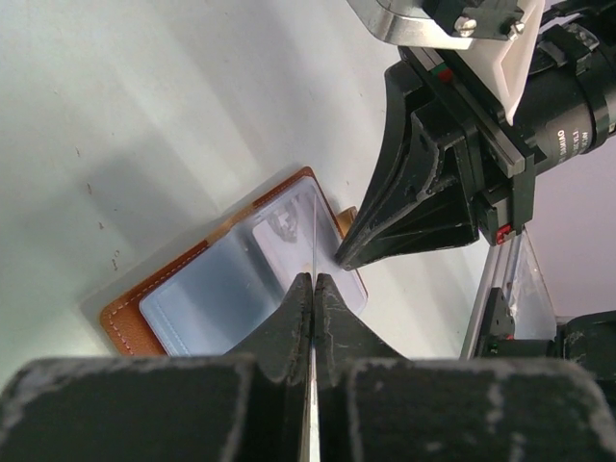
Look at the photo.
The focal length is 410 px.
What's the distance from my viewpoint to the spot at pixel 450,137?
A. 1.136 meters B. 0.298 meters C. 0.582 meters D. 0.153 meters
D.

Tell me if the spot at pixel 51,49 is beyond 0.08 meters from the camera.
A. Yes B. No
A.

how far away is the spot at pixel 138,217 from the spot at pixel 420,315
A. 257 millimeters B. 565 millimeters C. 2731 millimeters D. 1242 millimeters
A.

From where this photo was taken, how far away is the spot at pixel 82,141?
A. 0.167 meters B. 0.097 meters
A.

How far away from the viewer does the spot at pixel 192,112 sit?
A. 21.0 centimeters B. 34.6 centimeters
A.

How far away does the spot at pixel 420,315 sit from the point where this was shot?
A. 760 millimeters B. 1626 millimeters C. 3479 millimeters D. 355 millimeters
D.

